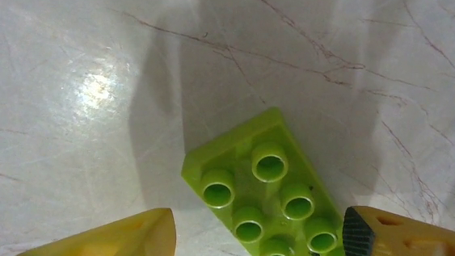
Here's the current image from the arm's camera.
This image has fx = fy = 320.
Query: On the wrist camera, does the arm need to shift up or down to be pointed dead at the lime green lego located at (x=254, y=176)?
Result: up
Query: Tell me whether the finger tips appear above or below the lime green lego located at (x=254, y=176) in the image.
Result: below
